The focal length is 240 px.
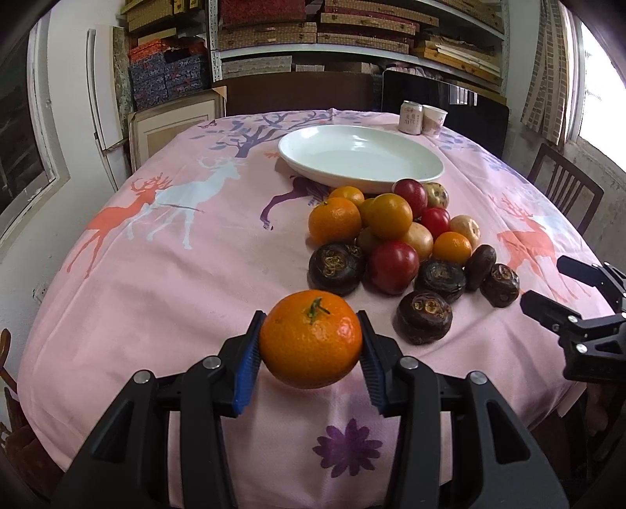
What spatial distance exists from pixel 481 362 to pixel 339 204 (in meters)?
0.169

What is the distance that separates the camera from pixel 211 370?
0.070m

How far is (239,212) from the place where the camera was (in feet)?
0.852

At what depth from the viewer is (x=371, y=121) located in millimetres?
605

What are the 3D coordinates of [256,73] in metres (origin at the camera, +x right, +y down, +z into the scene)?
(-0.296, -1.029, 1.027)

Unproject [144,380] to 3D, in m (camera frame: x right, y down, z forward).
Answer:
(-0.056, 0.042, 0.060)

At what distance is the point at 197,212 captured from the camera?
0.258m

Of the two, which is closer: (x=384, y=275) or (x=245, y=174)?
(x=384, y=275)

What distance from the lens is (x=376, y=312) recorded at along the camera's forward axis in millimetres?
167

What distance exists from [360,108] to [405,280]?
1.324 metres

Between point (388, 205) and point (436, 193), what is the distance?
112mm

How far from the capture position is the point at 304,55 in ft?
3.299

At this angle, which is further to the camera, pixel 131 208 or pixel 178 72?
pixel 178 72

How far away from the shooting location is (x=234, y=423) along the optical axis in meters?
0.101

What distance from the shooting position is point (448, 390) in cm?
6.3

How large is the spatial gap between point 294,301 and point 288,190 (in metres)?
0.222

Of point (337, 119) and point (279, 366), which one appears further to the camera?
point (337, 119)

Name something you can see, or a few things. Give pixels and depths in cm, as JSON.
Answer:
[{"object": "empty white plate", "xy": [360, 156], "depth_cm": 37.2}, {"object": "tangerine", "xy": [310, 338], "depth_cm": 8.8}]
